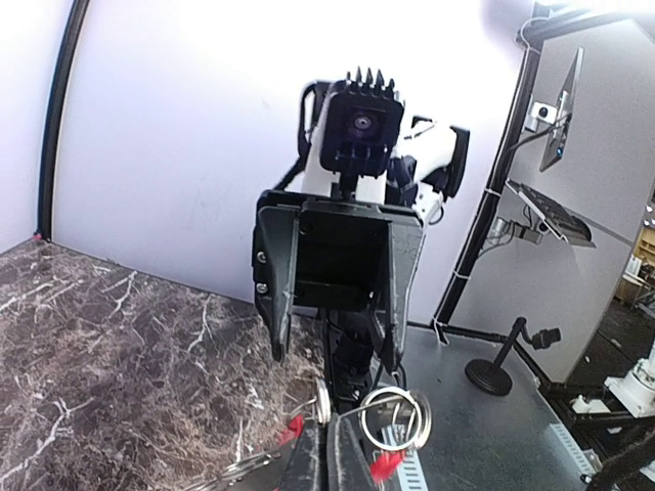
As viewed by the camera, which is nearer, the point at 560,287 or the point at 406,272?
the point at 406,272

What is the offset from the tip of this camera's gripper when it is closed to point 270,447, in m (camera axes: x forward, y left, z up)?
(0.289, 0.062, -0.193)

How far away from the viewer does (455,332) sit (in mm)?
826

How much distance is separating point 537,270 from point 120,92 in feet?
4.048

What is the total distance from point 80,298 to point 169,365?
0.229 m

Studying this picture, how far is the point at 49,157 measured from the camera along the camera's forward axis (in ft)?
2.110

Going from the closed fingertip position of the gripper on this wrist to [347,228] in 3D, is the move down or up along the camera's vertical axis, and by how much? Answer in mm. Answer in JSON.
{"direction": "up", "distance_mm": 64}

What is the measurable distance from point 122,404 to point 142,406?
2.7cm

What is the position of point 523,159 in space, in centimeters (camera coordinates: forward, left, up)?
(83.9, -56.5, 24.3)

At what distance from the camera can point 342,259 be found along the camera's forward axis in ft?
0.693

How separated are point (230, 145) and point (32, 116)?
47.6cm

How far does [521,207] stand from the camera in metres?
0.737

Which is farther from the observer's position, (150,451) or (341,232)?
(150,451)

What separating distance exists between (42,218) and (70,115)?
0.263 metres

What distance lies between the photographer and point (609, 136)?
85.1cm

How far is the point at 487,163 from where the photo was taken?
2.261 feet

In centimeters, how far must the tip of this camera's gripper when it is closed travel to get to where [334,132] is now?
12.8

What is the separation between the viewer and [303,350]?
60.1cm

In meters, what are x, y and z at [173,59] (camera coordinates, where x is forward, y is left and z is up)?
(0.612, 0.301, 0.386)

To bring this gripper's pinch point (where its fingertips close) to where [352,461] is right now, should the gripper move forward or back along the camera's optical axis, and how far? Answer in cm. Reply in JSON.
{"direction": "back", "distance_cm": 2.4}

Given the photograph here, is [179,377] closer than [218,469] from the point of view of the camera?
No

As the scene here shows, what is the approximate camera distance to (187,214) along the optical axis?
0.717 metres

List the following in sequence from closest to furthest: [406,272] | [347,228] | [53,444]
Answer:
[406,272]
[347,228]
[53,444]

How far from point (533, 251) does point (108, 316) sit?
3.588 ft

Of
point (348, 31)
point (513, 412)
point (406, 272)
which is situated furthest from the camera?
point (348, 31)

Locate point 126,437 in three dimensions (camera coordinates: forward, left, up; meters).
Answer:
(0.320, 0.221, -0.218)

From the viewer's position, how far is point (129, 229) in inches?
28.56
